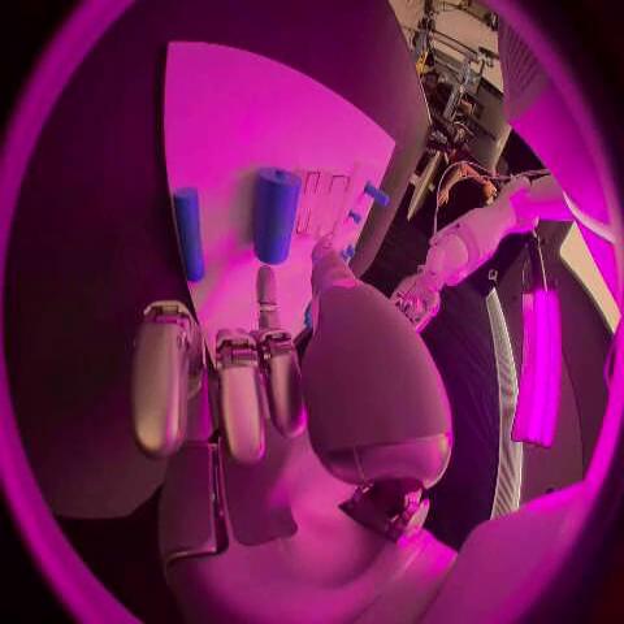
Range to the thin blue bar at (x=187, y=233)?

About 8.5 centimetres from the camera.

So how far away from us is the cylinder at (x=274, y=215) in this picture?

Maybe 11.8 centimetres.

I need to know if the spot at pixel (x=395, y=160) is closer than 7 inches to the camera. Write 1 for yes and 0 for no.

0

